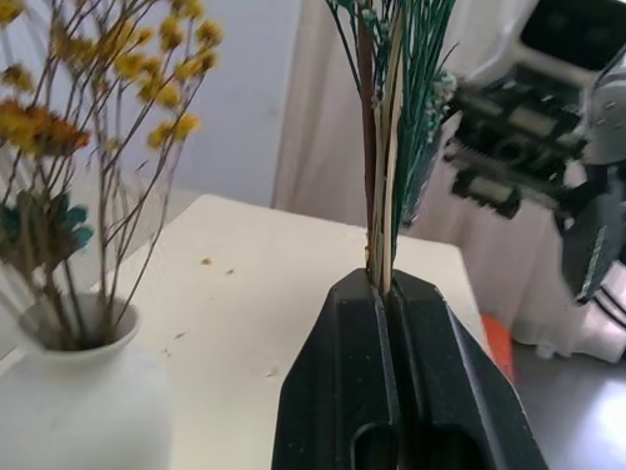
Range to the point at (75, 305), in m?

I'd estimate 0.207m.

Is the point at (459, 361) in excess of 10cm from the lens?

nope

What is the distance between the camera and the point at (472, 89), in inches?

About 8.8in from the camera.

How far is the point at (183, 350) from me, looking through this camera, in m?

Maybe 0.413m.

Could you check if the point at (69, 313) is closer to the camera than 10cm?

nope

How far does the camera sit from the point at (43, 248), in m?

Roughly 0.197m from the viewpoint.

